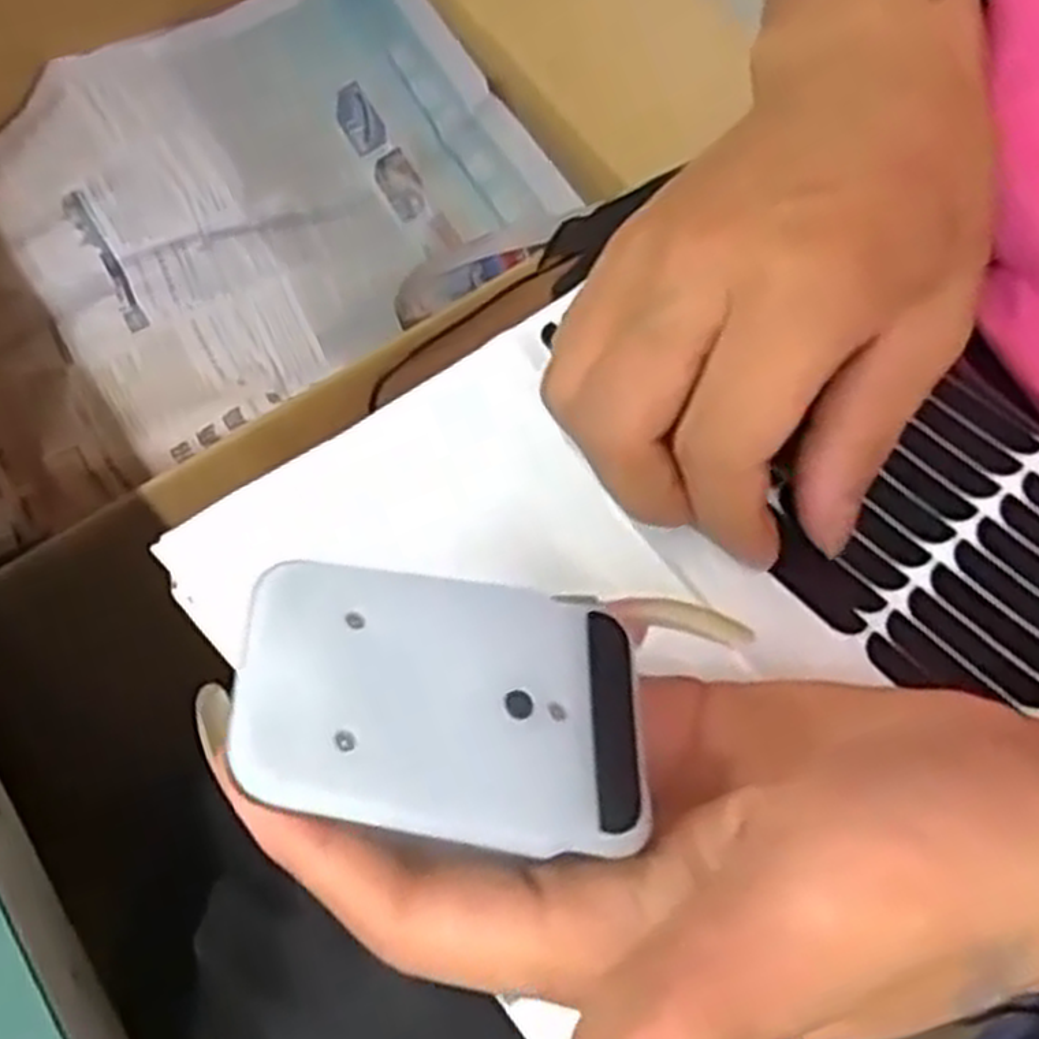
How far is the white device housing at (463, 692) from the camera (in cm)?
18.0
